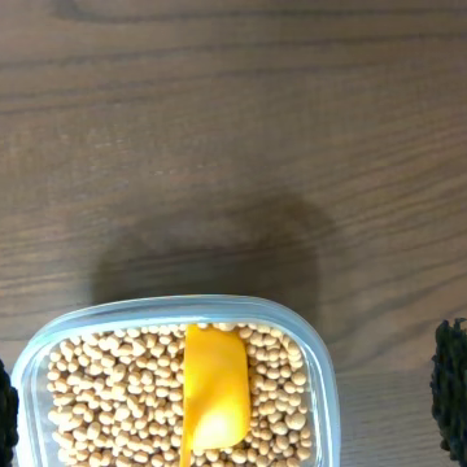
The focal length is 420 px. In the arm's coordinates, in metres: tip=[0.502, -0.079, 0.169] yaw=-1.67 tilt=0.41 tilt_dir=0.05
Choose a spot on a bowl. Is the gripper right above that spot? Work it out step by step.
Bowl: pixel (195, 309)
Going straight down, the gripper lands at: (223, 297)
Offset right in the picture ~ -0.013 m
Offset up in the picture ~ -0.006 m
Picture right, in the arm's axes = (cos(yaw), sin(yaw)) = (cos(-1.67), sin(-1.67)) = (-0.099, -0.995)
Picture up, in the arm's axes = (-sin(yaw), cos(yaw)) = (0.995, -0.099)
Move = offset right * picture right + offset up * picture up = -0.013 * (-0.099, -0.995) + (-0.006) * (0.995, -0.099) = (-0.005, 0.014) m
Target = tip + move = (0.502, -0.079) + (-0.005, 0.014) = (0.497, -0.065) m
Distance to move = sqrt((-0.005)**2 + 0.014**2) = 0.015 m
Lined up (within 0.02 m)? 0.015 < 0.02, so yes
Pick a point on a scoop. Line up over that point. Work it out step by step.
Scoop: pixel (215, 387)
Going straight down, the gripper lands at: (223, 297)
Offset right in the picture ~ -0.004 m
Offset up in the picture ~ -0.045 m
Picture right, in the arm's axes = (cos(yaw), sin(yaw)) = (cos(-1.67), sin(-1.67)) = (-0.099, -0.995)
Picture up, in the arm's axes = (-sin(yaw), cos(yaw)) = (0.995, -0.099)
Move = offset right * picture right + offset up * picture up = -0.004 * (-0.099, -0.995) + (-0.045) * (0.995, -0.099) = (-0.044, 0.008) m
Target = tip + move = (0.502, -0.079) + (-0.044, 0.008) = (0.458, -0.071) m
Distance to move = sqrt((-0.044)**2 + 0.008**2) = 0.045 m
Lined up to begin with (within 0.02 m)? 0.045 >= 0.02, so no
